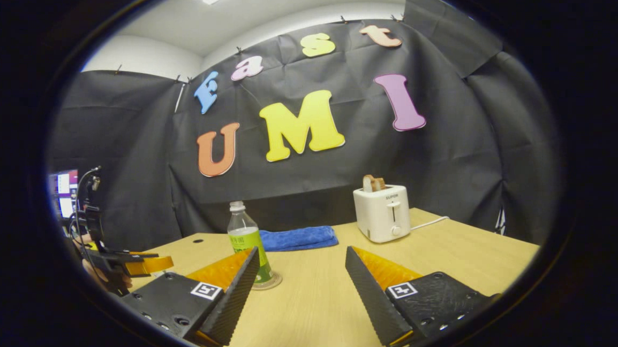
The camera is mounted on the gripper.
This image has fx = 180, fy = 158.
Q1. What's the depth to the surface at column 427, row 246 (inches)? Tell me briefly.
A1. Roughly 11.9 in.

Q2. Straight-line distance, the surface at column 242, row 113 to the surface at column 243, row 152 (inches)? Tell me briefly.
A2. roughly 10.0 in

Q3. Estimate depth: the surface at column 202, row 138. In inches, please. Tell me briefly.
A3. I'd estimate 35.4 in.

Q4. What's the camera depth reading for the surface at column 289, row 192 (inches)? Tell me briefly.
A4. It's roughly 28.2 in from the lens.

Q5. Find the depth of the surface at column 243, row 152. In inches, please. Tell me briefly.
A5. It's about 31.5 in away.

